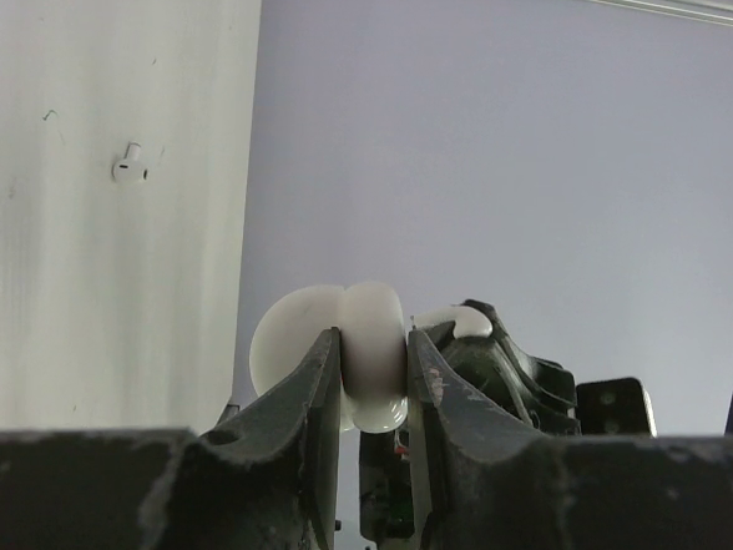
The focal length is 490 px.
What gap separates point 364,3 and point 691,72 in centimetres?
54.7

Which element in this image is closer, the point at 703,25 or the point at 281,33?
the point at 281,33

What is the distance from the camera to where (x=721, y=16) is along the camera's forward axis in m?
0.76

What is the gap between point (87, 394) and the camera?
252 mm

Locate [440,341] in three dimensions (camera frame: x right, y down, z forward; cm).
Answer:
(3.0, 2.7, 19.8)

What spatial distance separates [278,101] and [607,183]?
548mm

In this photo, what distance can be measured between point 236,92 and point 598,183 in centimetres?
58.7

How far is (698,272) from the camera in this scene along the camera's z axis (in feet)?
2.73

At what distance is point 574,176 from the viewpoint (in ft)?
2.58

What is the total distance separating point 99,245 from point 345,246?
536 mm

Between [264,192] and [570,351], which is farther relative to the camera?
[570,351]

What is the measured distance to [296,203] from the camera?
29.75 inches

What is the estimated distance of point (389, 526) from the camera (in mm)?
350

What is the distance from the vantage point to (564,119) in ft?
2.53

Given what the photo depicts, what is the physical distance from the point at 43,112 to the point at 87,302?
9.4cm

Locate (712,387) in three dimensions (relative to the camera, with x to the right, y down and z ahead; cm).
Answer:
(64.0, 20.8, 87.1)

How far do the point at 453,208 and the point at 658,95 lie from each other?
0.39m

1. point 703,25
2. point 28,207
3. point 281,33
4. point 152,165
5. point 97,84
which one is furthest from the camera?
point 703,25

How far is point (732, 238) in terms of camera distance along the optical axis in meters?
0.83

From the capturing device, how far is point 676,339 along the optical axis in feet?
2.79

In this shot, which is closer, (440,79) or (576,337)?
(440,79)

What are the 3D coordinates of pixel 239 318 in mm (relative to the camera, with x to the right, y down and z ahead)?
(-200, 69, 775)

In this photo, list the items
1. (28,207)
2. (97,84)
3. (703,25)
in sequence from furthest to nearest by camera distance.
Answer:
(703,25), (97,84), (28,207)
